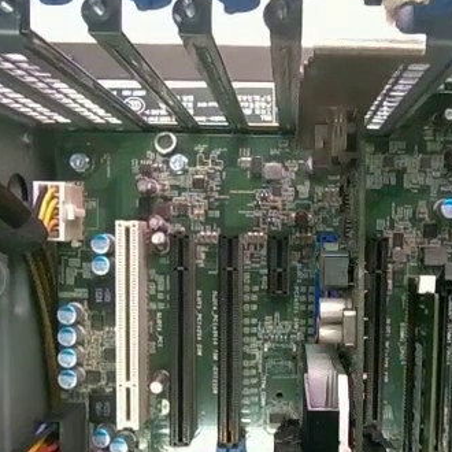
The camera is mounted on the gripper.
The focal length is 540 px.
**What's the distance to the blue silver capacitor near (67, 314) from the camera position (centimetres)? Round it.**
approximately 22 centimeters

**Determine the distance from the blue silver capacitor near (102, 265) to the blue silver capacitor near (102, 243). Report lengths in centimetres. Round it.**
approximately 1 centimeter

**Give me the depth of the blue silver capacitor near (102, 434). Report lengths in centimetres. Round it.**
approximately 23 centimeters

